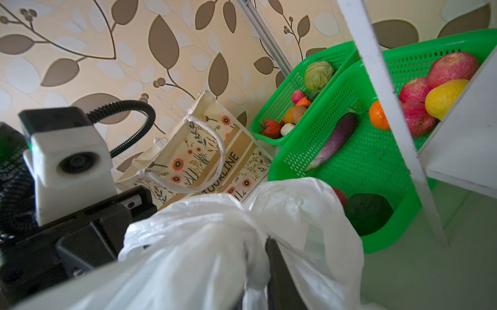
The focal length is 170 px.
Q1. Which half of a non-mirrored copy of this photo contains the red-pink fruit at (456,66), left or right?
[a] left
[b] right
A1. b

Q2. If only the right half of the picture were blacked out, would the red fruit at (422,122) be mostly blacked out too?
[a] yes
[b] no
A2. a

